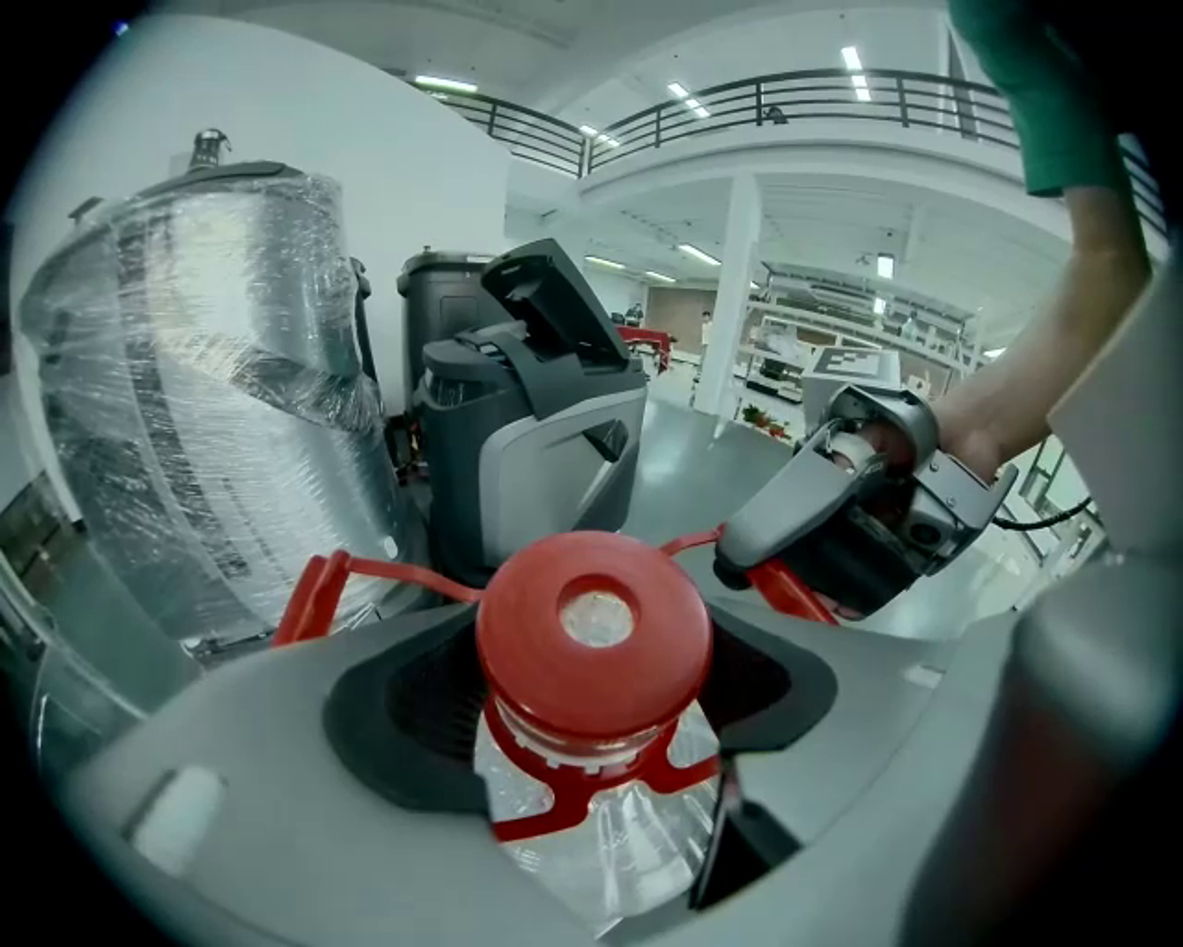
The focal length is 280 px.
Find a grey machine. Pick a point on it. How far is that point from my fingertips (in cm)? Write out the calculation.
Where the fingertips would meet: pixel (612, 593), depth ≈ 11.0 cm
Grey machine: pixel (531, 405), depth ≈ 53.4 cm
Forward = object depth - fingertip depth = 53.4 - 11.0 = 42.4 cm
Right of the fingertips ≈ -12.9 cm
Down from the fingertips ≈ -16.6 cm
Total distance = sqrt(forward^2 + right^2 + down^2) = sqrt(42.4^2 + (-12.9)^2 + (-16.6)^2) = 47.3 cm
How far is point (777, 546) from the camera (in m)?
0.111
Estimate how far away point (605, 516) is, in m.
0.815
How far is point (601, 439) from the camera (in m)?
0.654
